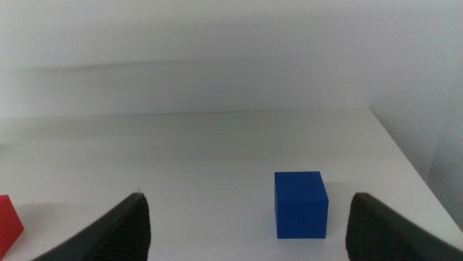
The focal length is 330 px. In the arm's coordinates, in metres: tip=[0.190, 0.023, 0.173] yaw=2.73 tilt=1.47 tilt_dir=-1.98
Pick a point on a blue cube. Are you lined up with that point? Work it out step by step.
Blue cube: pixel (300, 203)
Spot straight below the gripper: below the picture
Gap right in the picture ≈ 0.055 m
Gap up in the picture ≈ 0.164 m
Picture right, in the arm's axes = (cos(yaw), sin(yaw)) = (cos(2.73), sin(2.73)) = (-0.916, 0.400)
Picture up, in the arm's axes = (-sin(yaw), cos(yaw)) = (-0.400, -0.916)
Move = gap right · picture right + gap up · picture up = 0.055 · (-0.916, 0.400) + 0.164 · (-0.400, -0.916) = (-0.116, -0.128) m
New position = tip + move = (0.190, 0.023) + (-0.116, -0.128) = (0.074, -0.105) m
Distance to move = √((-0.116)² + (-0.128)²) = 0.173 m
Lined up (within 0.02 m)? 0.173 ≥ 0.02, so no
